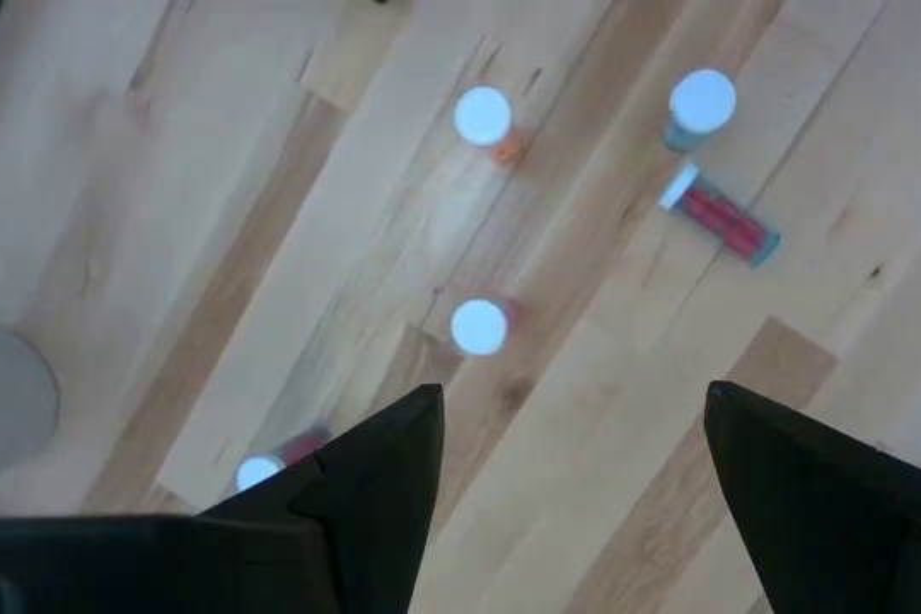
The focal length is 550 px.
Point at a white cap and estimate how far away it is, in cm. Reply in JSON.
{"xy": [481, 111], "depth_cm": 25.2}
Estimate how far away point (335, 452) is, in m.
0.074
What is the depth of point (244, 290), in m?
0.339
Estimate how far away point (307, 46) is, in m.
0.320
